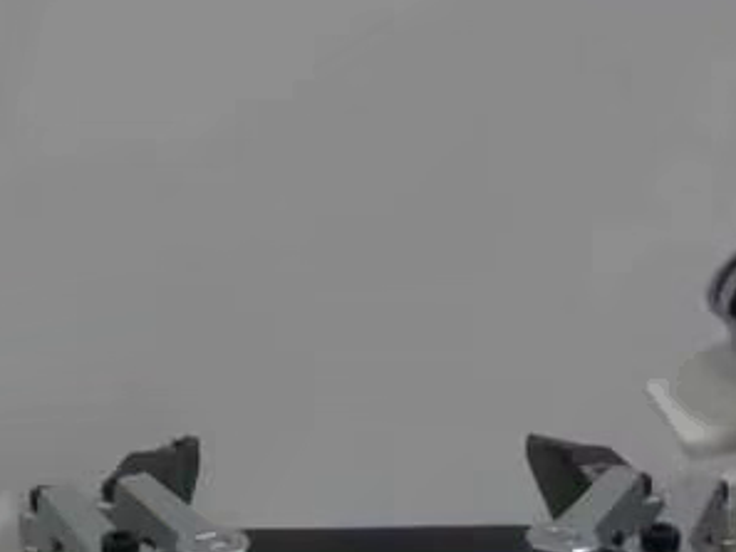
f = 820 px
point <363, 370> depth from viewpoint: 68.3cm
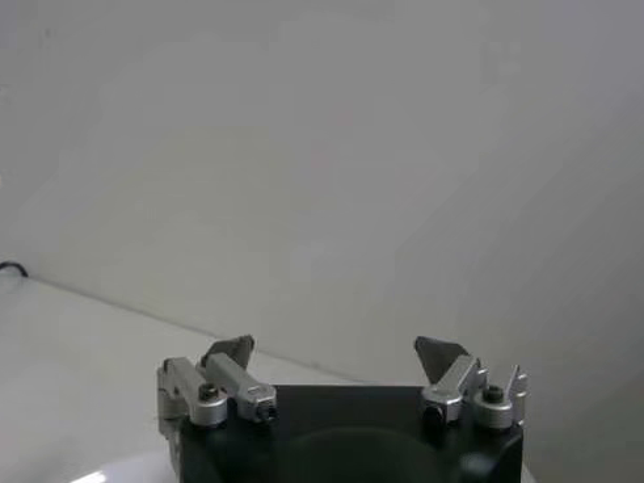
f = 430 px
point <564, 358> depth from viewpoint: 53.2cm
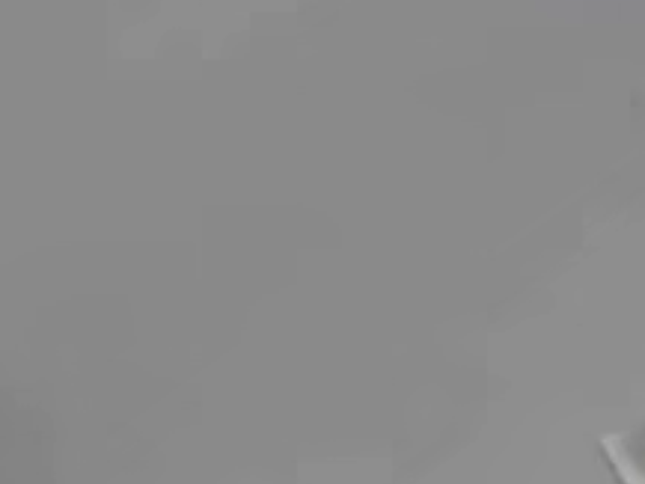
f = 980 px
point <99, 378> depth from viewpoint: 69.6cm
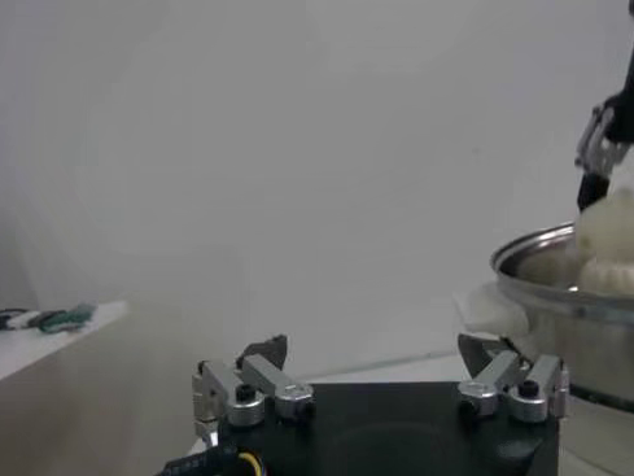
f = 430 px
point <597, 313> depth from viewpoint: 23.6cm
